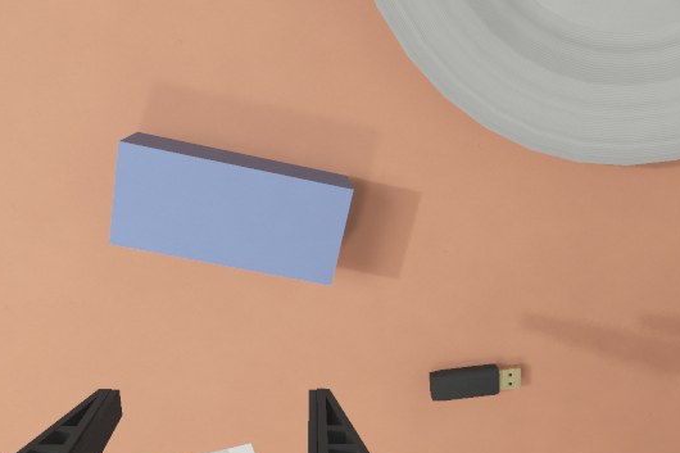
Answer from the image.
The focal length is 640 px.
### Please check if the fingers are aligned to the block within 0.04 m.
yes

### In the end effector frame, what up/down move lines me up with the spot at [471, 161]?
0.04 m up

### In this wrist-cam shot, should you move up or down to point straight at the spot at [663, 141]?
up

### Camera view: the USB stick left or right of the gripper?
right

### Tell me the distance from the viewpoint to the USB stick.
~0.33 m

